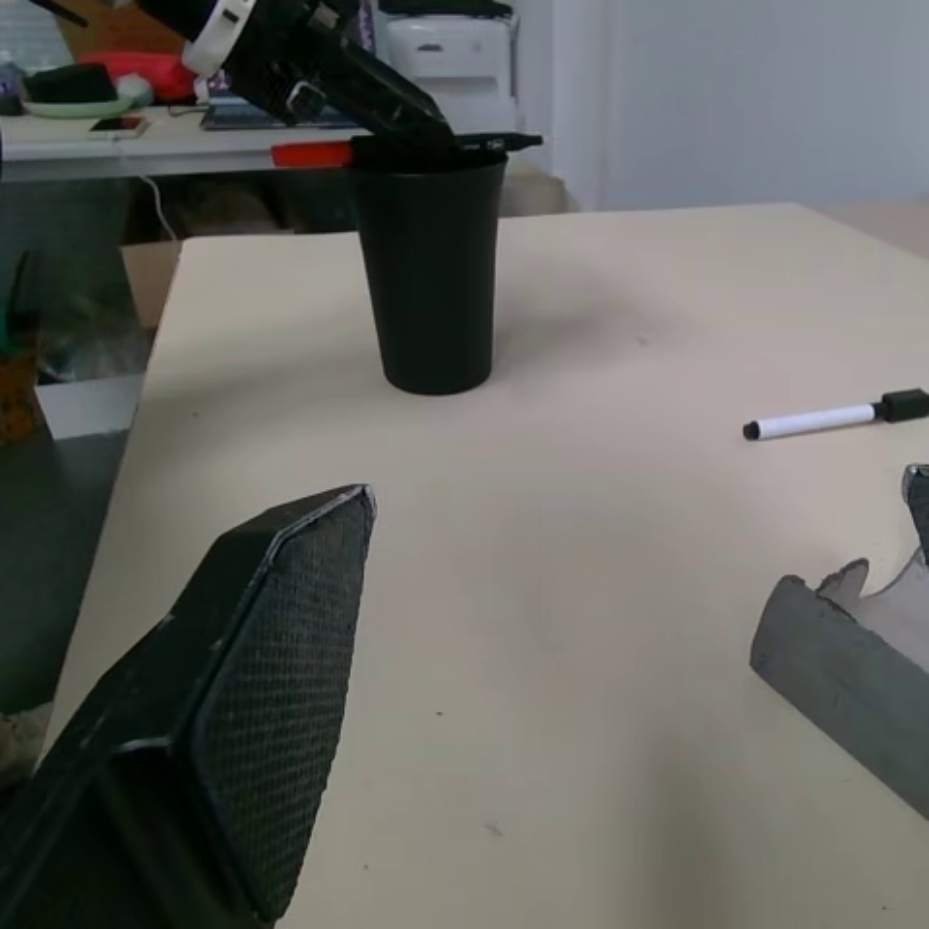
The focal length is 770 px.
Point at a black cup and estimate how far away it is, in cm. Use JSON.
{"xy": [449, 328], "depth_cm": 37.1}
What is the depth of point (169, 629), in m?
0.064
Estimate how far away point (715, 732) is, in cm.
22.2
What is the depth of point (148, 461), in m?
0.338
